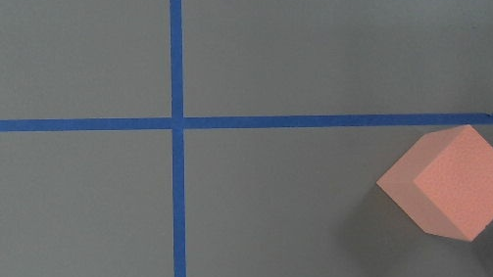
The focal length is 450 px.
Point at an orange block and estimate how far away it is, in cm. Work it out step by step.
Pixel: (445, 182)
Edges: (413, 144), (490, 221)
Span in pixels = √((490 − 413)² + (221 − 144)²) = 109 px
Actual span ≈ 8.3 cm
Depth = focal length × actual span ÷ span in pixels = 450 × 8.3 ÷ 109 = 34.3 cm
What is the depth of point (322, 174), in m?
0.385
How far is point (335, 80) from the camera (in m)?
0.387
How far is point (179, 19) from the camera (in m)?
0.387
